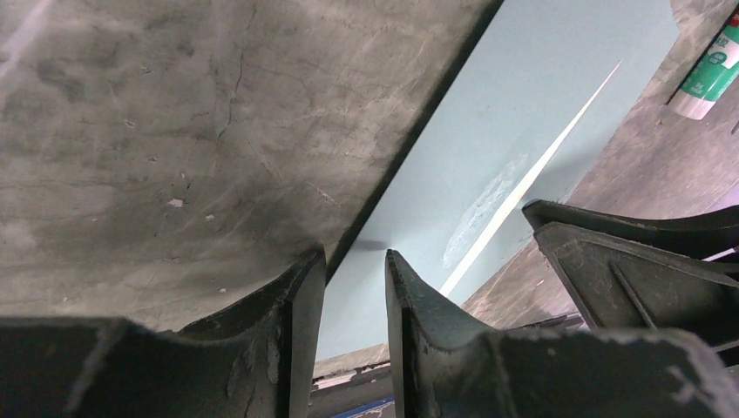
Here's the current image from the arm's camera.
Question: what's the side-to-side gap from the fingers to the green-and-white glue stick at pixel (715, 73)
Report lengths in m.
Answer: 0.201 m to the right

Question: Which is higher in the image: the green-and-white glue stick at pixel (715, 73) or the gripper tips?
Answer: the green-and-white glue stick at pixel (715, 73)

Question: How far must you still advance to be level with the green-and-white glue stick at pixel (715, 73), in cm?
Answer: 11.5 cm

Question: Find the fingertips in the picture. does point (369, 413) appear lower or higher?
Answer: lower

